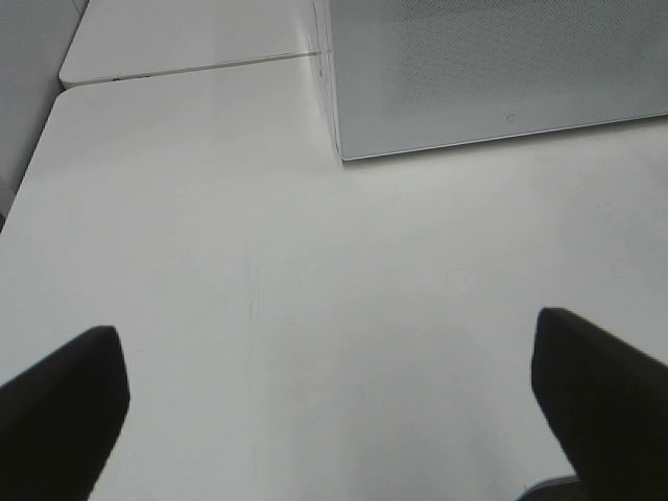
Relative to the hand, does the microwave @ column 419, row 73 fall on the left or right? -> Right
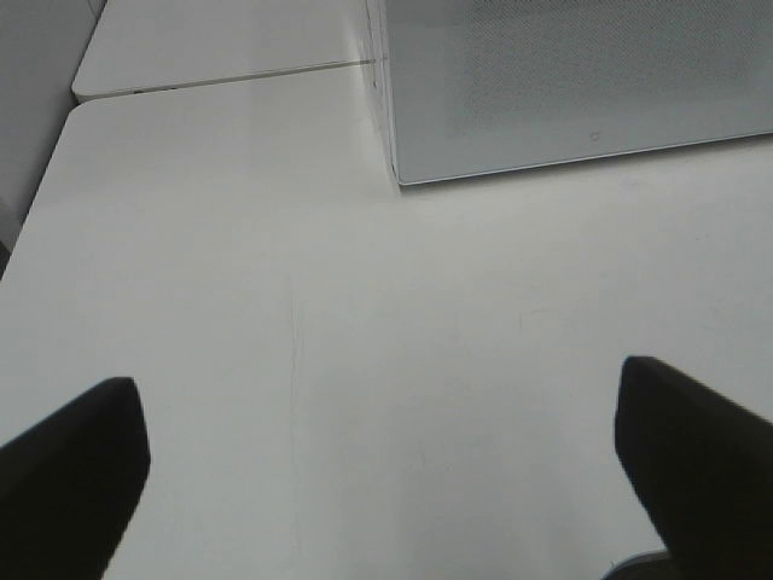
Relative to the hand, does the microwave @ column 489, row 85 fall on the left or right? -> Right
